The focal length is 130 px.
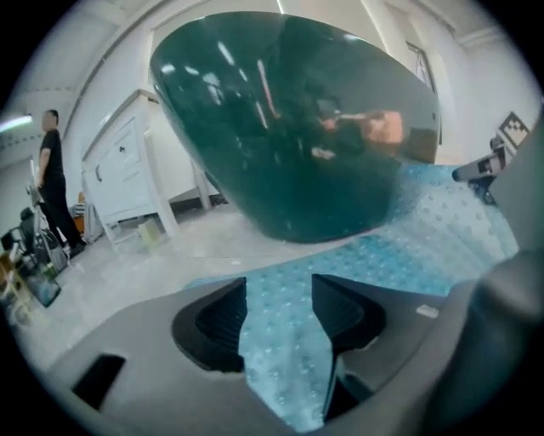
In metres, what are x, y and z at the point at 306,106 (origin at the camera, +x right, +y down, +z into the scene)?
(0.056, -0.194, 0.181)

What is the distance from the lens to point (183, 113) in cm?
19.5

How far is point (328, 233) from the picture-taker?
1.224ft

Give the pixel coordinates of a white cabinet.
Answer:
[127,162]

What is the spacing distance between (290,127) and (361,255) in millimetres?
360

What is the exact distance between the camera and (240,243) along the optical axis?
0.456m

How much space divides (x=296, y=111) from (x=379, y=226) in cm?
47.8

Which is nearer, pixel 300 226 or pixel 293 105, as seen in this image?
pixel 293 105

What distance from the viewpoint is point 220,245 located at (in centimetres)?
45.9

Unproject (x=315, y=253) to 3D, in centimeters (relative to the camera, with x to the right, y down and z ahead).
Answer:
(12.1, 10.7, 36.2)

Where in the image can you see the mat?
(285,358)

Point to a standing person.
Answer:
[51,169]

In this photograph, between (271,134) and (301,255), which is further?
(301,255)

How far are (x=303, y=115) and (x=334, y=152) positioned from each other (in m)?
0.095

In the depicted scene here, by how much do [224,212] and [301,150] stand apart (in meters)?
0.668

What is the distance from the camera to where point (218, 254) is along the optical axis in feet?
1.353

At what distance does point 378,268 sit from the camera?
0.845ft

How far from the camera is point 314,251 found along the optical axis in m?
0.369

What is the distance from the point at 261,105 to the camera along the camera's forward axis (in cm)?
17.9

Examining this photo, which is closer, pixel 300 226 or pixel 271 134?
pixel 271 134
